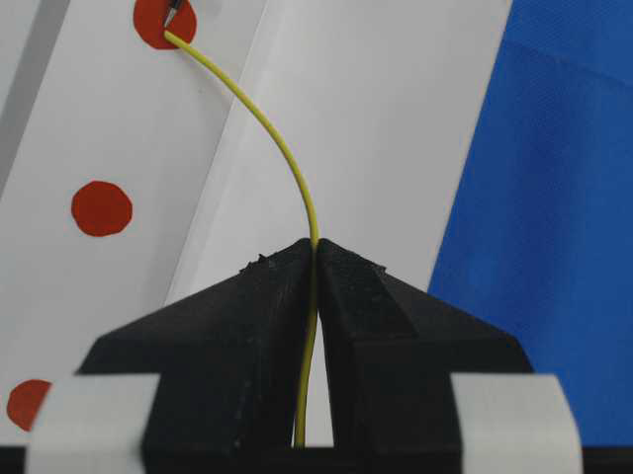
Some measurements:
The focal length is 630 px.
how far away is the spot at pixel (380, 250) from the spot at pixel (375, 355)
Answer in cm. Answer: 15 centimeters
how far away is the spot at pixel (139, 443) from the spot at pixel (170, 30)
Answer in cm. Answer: 15 centimeters
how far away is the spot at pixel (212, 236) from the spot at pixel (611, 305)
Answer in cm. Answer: 15 centimeters
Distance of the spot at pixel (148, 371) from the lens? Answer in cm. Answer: 7 centimeters
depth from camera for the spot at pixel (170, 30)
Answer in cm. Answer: 18 centimeters
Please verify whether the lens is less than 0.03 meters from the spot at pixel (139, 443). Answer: No
